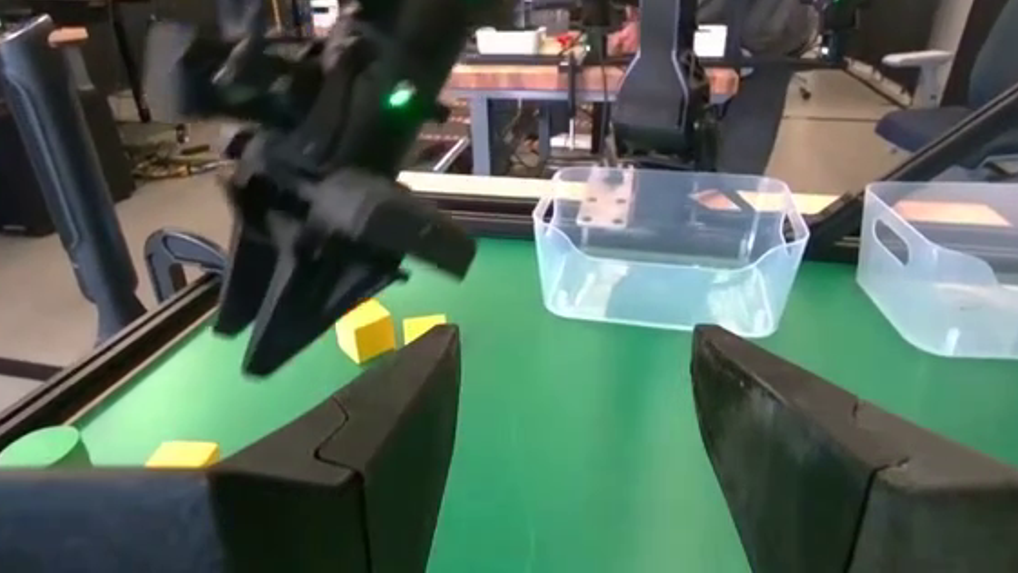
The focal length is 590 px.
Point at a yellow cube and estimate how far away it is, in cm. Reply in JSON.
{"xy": [365, 329], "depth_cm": 40.1}
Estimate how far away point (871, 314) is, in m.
0.451
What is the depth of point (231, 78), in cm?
20.8
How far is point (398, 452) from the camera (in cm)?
6.9
